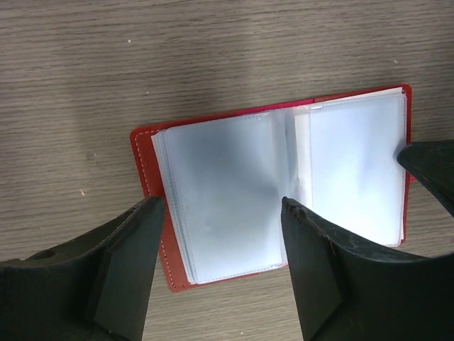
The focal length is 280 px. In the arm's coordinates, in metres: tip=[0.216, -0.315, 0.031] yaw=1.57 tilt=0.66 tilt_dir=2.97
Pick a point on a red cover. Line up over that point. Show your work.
Red cover: pixel (140, 135)
Spot straight below the gripper: (218, 197)
Gap right in the picture ≈ -0.042 m
Gap up in the picture ≈ 0.037 m
Picture right, in the arm's axes = (cos(yaw), sin(yaw)) = (cos(1.57), sin(1.57)) = (0.001, 1.000)
Picture up, in the arm's axes = (-sin(yaw), cos(yaw)) = (-1.000, 0.001)
Move = gap right × picture right + gap up × picture up = -0.042 × (0.001, 1.000) + 0.037 × (-1.000, 0.001) = (-0.037, -0.042) m
Target = tip + move = (0.216, -0.315) + (-0.037, -0.042) = (0.179, -0.357) m
Length of the move = √((-0.037)² + (-0.042)²) = 0.056 m
Lined up already (within 0.02 m)? 0.056 ≥ 0.02, so no
